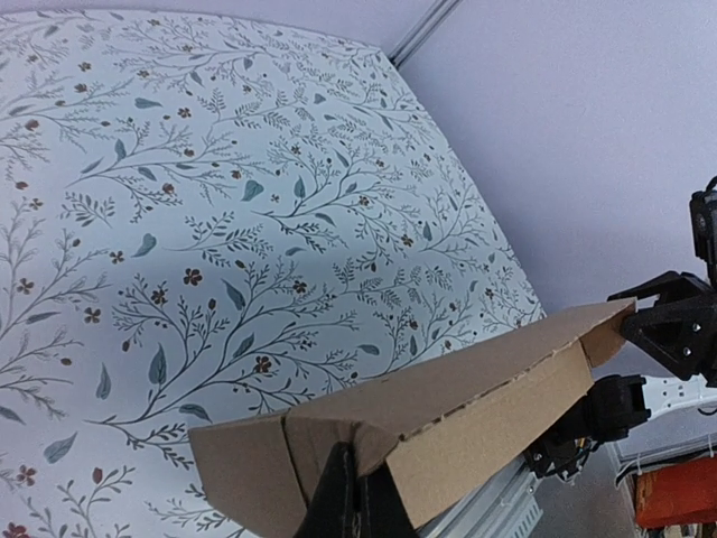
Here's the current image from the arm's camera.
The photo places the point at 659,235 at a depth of 502 millimeters.
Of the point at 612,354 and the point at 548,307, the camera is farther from the point at 548,307.
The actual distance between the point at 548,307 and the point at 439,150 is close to 367 millimeters.
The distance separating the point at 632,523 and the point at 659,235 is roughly 606 millimeters.
